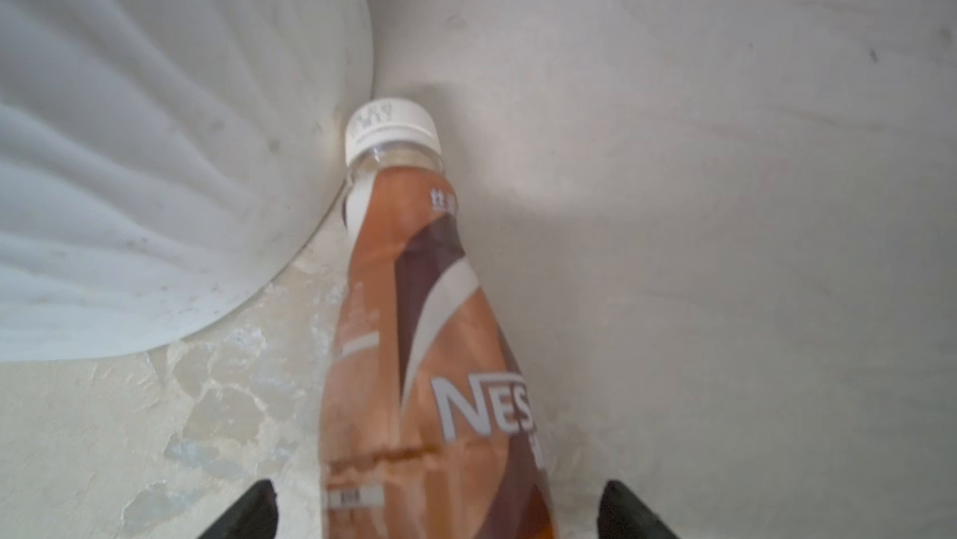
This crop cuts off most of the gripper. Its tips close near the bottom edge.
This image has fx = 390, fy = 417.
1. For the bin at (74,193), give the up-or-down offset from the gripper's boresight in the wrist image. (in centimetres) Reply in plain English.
Estimate: 7.2 cm up.
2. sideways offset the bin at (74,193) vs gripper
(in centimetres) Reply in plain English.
6.2 cm left, more or less.
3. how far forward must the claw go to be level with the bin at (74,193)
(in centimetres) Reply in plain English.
0.6 cm or so.
